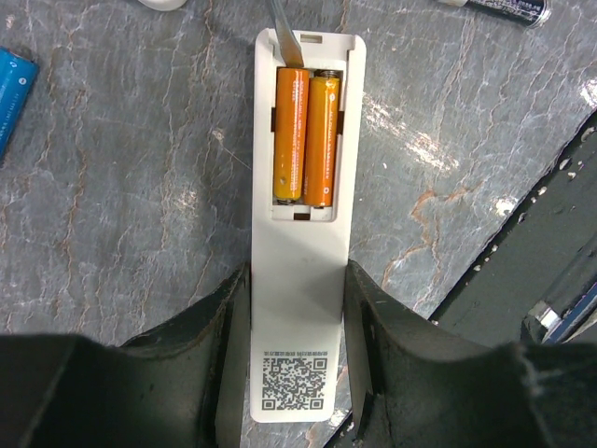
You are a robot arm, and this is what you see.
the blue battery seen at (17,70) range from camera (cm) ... 11.4
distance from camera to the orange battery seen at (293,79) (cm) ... 11.3
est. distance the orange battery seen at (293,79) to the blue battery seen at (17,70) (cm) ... 8.7
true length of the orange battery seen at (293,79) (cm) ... 4.3
